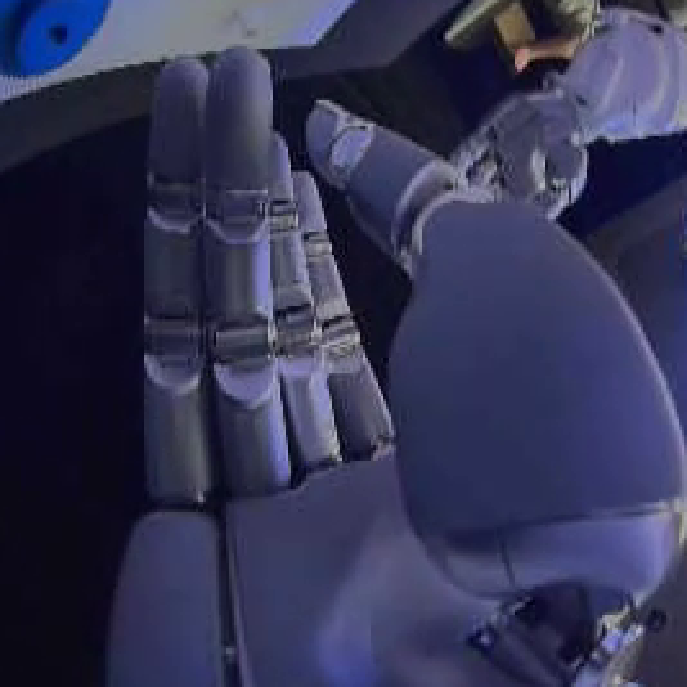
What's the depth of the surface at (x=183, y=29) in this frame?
Approx. 0.184 meters.
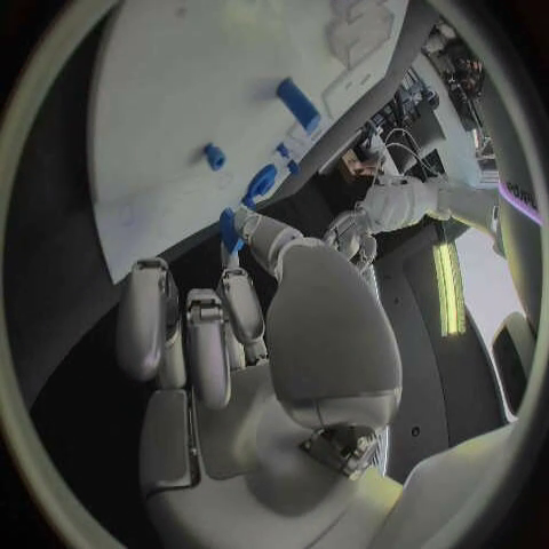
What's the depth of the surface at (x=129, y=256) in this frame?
Approx. 0.121 meters.
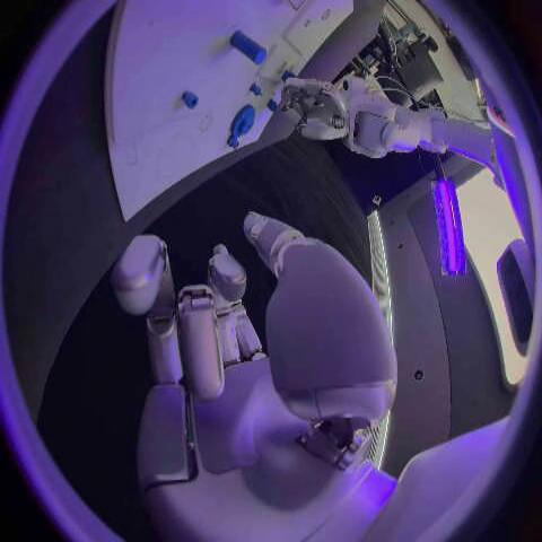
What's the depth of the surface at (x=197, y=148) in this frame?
Approx. 0.212 meters.
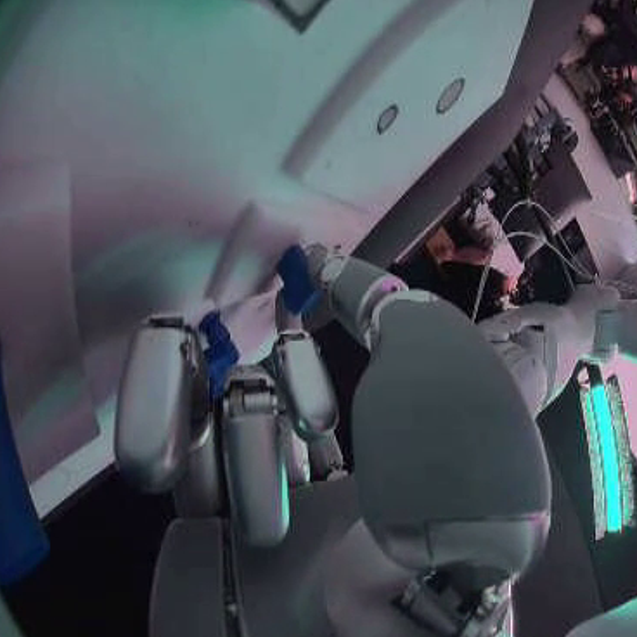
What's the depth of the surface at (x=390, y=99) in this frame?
Approx. 0.080 meters.
